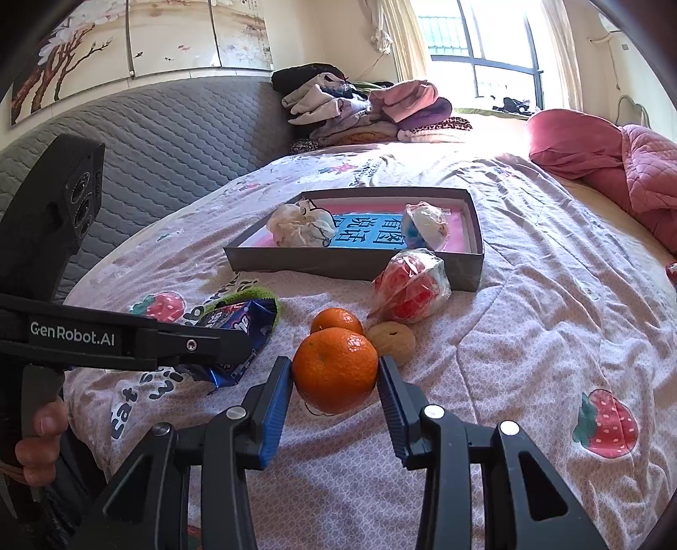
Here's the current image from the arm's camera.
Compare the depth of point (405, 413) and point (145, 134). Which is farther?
Point (145, 134)

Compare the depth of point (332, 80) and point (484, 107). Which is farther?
Point (484, 107)

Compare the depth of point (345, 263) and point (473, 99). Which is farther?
Point (473, 99)

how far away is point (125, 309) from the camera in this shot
11.1 inches

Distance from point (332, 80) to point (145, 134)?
42.2 inches

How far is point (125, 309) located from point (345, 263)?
12.5 inches

